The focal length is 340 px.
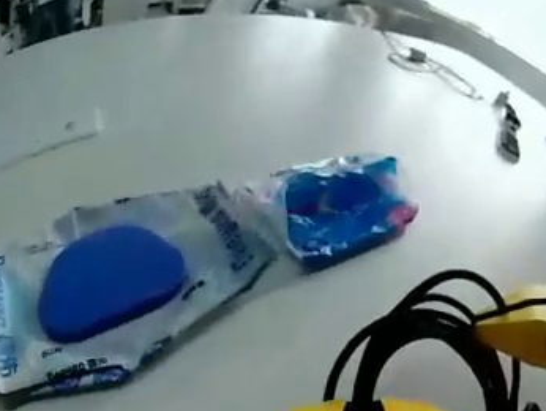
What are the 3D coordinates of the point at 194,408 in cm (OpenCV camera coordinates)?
(-5.0, 10.8, 15.9)

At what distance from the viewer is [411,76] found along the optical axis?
0.70 metres

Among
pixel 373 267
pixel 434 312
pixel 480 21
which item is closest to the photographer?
pixel 434 312

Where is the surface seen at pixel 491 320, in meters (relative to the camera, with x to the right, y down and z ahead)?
(0.103, 0.053, 0.128)

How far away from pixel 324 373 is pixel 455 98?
0.71m

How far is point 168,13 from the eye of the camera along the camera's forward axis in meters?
2.56

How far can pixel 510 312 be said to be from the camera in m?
0.12

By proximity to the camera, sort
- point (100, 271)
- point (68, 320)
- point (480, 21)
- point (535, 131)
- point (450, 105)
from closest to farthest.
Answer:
point (68, 320)
point (100, 271)
point (450, 105)
point (535, 131)
point (480, 21)

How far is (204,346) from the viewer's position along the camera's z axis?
18.8cm

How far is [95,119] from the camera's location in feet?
1.20

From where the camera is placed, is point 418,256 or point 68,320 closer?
point 68,320

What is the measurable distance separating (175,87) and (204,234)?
288 millimetres

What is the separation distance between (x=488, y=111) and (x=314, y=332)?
0.75 meters

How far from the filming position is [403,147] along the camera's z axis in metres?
0.41

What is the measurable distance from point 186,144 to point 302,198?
155 millimetres

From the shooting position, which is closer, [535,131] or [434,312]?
[434,312]

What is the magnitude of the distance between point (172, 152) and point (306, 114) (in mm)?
187

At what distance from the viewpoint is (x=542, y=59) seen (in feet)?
4.51

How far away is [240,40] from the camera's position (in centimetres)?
65.8

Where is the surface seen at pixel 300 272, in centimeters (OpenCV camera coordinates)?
(2.0, 4.9, 24.0)

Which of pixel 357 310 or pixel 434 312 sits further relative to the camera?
pixel 357 310

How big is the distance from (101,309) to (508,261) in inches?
14.48

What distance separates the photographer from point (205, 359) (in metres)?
0.18
